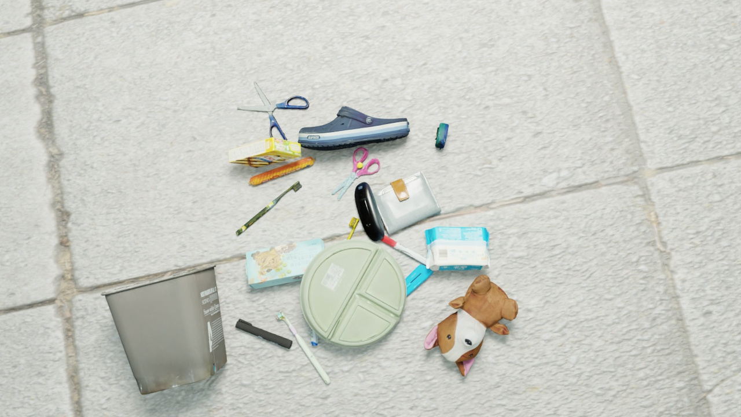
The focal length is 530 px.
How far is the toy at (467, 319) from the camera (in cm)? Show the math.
Edge pixels: (503, 290), (444, 357)
True size across the line of sight: about 18.6 cm
Size in the image = sqrt((503 - 444)^2 + (357 - 290)^2) = 89 px
Distance from the camera = focal length * true size / size in the image = 530 * 18.6 / 89 = 110.8 cm
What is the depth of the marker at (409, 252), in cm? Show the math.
Edge pixels: (382, 238), (431, 268)
True size across the line of sight: about 12.7 cm
Size in the image = sqrt((431 - 382)^2 + (268 - 238)^2) = 57 px
Distance from the camera = focal length * true size / size in the image = 530 * 12.7 / 57 = 118.1 cm
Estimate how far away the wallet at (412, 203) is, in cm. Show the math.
Edge pixels: (380, 214), (432, 191)
True size across the line of sight: about 12.7 cm
Size in the image = sqrt((432 - 380)^2 + (214 - 191)^2) = 57 px
Distance from the camera = focal length * true size / size in the image = 530 * 12.7 / 57 = 118.1 cm
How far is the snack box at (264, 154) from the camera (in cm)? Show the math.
Edge pixels: (228, 161), (300, 144)
True size across the line of sight: about 16.1 cm
Size in the image = sqrt((300 - 228)^2 + (161 - 144)^2) = 74 px
Distance from the camera = focal length * true size / size in the image = 530 * 16.1 / 74 = 115.3 cm
